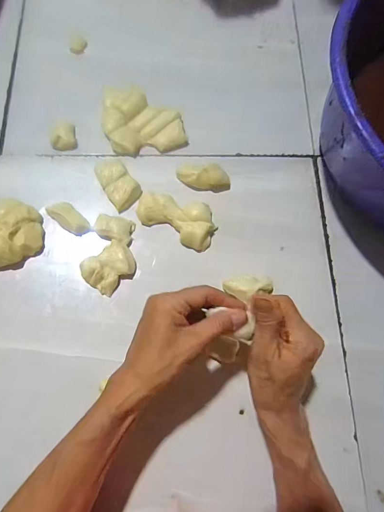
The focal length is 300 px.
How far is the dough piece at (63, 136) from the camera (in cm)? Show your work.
Edges: (63, 121), (63, 151)
Actual size ≈ 4.7 cm
Apparent size = 151 − 121 = 30 px
Depth = focal length × actual size ÷ apparent size = 300 × 4.7 ÷ 30 = 47.0 cm
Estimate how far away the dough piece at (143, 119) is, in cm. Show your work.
Edges: (101, 123), (184, 123)
Actual size ≈ 13.0 cm
Apparent size = 184 − 101 = 83 px
Depth = focal length × actual size ÷ apparent size = 300 × 13.0 ÷ 83 = 47.0 cm
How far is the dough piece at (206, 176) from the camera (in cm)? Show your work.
Edges: (176, 177), (229, 177)
Actual size ≈ 8.0 cm
Apparent size = 229 − 176 = 53 px
Depth = focal length × actual size ÷ apparent size = 300 × 8.0 ÷ 53 = 45.3 cm
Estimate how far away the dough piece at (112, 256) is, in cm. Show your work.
Edges: (106, 214), (106, 296)
Actual size ≈ 11.4 cm
Apparent size = 296 − 214 = 82 px
Depth = focal length × actual size ÷ apparent size = 300 × 11.4 ÷ 82 = 41.7 cm
